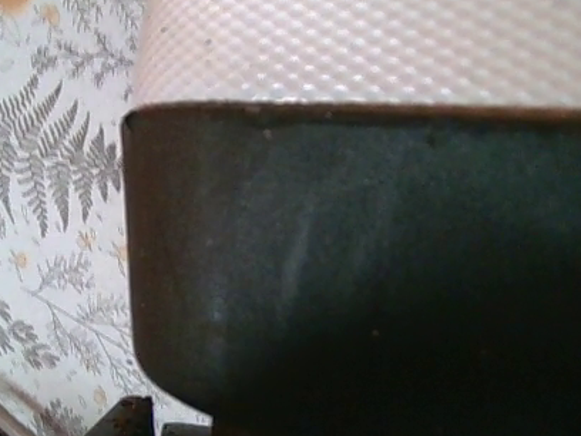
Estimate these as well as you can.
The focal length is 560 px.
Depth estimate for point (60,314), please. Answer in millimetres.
approximately 348 mm
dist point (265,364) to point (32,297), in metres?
approximately 0.345 m
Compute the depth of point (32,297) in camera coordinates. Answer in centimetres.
approximately 35.6 cm
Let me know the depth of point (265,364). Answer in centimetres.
approximately 5.8 cm
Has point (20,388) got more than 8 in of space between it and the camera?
yes
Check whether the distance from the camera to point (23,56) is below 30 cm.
no
